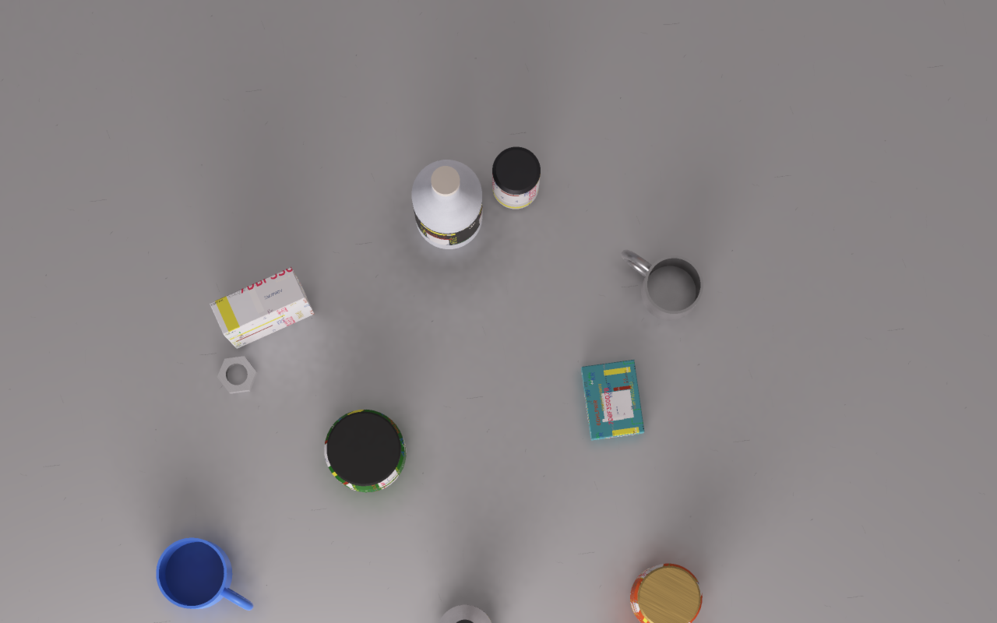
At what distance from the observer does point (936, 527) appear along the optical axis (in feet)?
11.82

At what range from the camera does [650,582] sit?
3467 mm

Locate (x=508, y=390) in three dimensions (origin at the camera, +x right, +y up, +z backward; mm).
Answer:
(11, -89, -3616)

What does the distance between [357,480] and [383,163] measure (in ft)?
1.24

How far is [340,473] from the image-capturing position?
350.4cm

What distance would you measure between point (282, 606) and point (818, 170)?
2.561 feet

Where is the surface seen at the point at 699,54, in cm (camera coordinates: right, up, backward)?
(22.9, 29.2, -365.3)

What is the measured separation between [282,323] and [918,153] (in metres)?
0.75

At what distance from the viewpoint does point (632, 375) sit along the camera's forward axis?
3584mm

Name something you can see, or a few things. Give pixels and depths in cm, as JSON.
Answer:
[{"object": "nut", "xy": [230, 364], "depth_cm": 359.8}, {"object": "box", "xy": [262, 308], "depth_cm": 343.8}]

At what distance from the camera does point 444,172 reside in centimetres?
333.6

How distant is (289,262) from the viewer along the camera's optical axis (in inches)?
142.88

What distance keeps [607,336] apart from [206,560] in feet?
1.69

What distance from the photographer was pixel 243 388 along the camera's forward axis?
3.60 metres

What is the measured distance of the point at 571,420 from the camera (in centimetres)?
361.3
